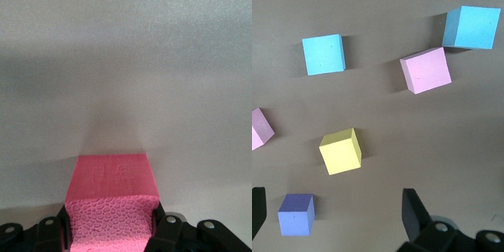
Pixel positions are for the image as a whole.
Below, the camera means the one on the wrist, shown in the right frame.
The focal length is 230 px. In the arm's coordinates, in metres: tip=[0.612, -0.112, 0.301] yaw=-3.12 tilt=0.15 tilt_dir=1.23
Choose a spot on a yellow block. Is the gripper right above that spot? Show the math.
Yellow block: pixel (341, 150)
Where the gripper would land: (351, 110)
Gap right in the picture ≈ -0.015 m
Gap up in the picture ≈ -0.061 m
Picture right, in the arm's axes = (cos(yaw), sin(yaw)) = (cos(-3.12), sin(-3.12)) = (-1.000, -0.022)
Picture up, in the arm's axes = (-sin(yaw), cos(yaw)) = (0.022, -1.000)
Move = gap right · picture right + gap up · picture up = -0.015 · (-1.000, -0.022) + (-0.061) · (0.022, -1.000) = (0.014, 0.061) m
New position = tip + move = (0.612, -0.112) + (0.014, 0.061) = (0.626, -0.051) m
Length of the move = √(0.014² + 0.061²) = 0.063 m
Lined up (within 0.02 m)? 0.063 ≥ 0.02, so no
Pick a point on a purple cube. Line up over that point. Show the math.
Purple cube: pixel (296, 215)
Where the gripper would land: (351, 110)
Gap right in the picture ≈ -0.111 m
Gap up in the picture ≈ -0.205 m
Picture right, in the arm's axes = (cos(yaw), sin(yaw)) = (cos(-3.12), sin(-3.12)) = (-1.000, -0.022)
Picture up, in the arm's axes = (-sin(yaw), cos(yaw)) = (0.022, -1.000)
Move = gap right · picture right + gap up · picture up = -0.111 · (-1.000, -0.022) + (-0.205) · (0.022, -1.000) = (0.106, 0.207) m
New position = tip + move = (0.612, -0.112) + (0.106, 0.207) = (0.718, 0.095) m
Length of the move = √(0.106² + 0.207²) = 0.233 m
Lined up to begin with (within 0.02 m)? 0.233 ≥ 0.02, so no
